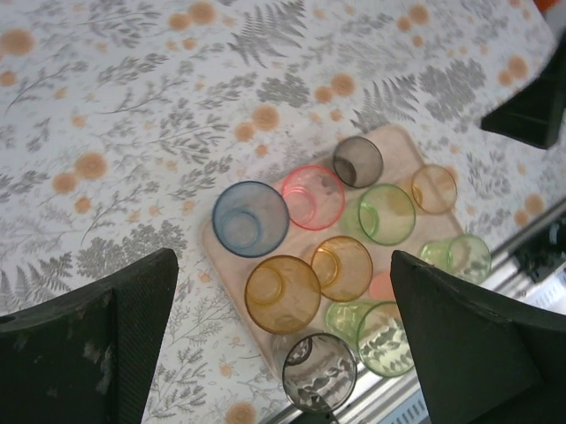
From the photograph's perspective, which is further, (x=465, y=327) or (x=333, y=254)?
(x=333, y=254)

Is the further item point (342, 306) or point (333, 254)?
point (333, 254)

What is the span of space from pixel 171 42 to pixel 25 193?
300 millimetres

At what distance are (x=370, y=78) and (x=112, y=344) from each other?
594 mm

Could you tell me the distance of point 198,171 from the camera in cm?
50.8

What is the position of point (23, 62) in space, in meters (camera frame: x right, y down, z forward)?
(-0.358, -0.210, 0.479)

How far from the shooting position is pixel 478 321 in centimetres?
8.2

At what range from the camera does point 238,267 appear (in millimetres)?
497

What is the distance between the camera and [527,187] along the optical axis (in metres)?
0.624

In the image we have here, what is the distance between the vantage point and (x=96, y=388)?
86 millimetres

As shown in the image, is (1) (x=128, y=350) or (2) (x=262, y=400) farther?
(2) (x=262, y=400)

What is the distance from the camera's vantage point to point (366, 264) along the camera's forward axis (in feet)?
1.467

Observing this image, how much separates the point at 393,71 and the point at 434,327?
587mm

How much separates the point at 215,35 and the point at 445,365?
56.8cm

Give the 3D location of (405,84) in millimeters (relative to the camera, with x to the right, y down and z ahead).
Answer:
(219, -224, 600)

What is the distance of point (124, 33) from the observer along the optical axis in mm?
513

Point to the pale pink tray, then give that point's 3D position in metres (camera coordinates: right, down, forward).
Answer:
(400, 146), at (0.201, -0.111, 0.576)

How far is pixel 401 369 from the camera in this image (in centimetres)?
38.3
